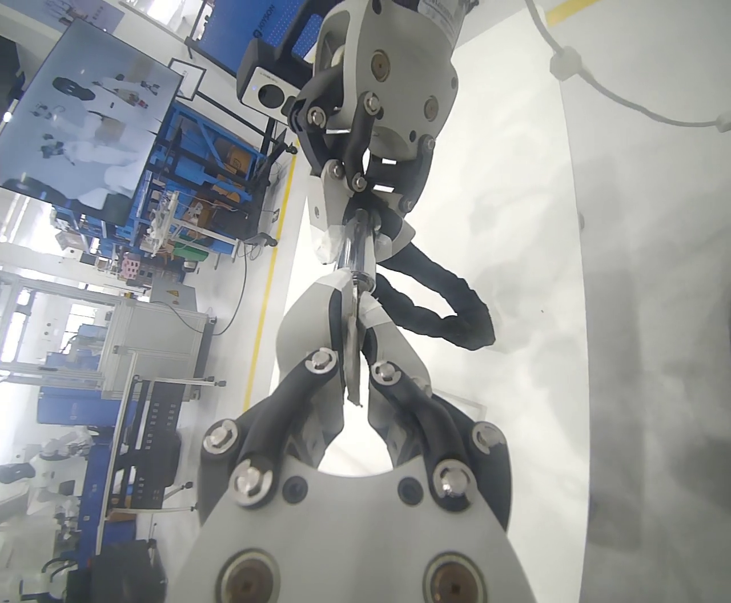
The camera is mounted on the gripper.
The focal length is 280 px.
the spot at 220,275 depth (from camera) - 12 ft
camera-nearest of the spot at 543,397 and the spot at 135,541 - The spot at 543,397
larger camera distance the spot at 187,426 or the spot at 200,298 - The spot at 200,298
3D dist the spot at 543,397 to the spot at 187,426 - 13 ft
